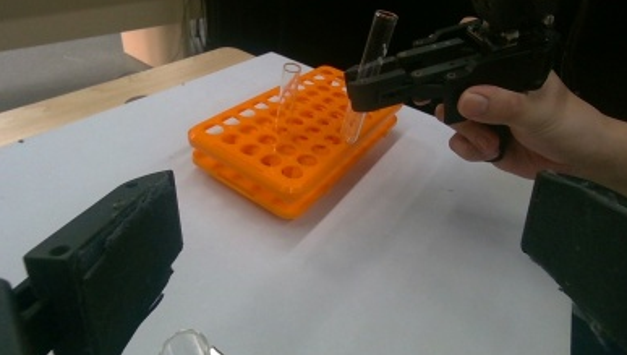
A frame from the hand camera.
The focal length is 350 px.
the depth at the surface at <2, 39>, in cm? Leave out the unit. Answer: 122
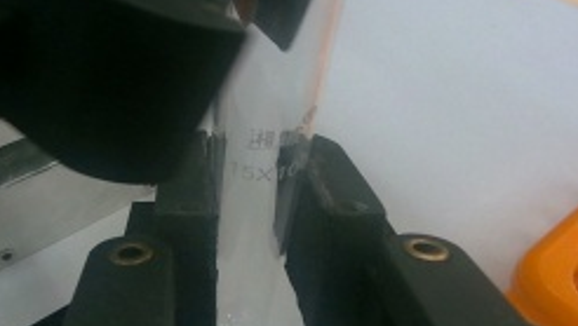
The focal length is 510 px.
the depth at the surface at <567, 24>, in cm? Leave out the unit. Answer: 38
